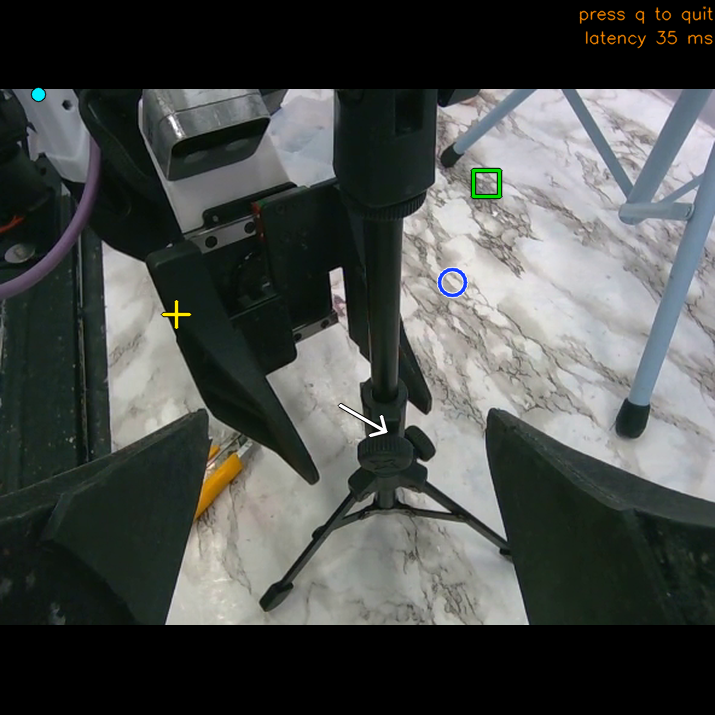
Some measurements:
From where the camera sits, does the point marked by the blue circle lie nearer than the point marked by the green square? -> Yes.
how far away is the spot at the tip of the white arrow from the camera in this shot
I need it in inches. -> 8 inches.
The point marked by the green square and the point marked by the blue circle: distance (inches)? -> 6 inches.
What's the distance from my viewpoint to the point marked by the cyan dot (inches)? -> 11 inches.
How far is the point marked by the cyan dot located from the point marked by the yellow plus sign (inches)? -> 7 inches.
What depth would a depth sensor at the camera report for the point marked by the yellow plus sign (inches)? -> 8 inches.
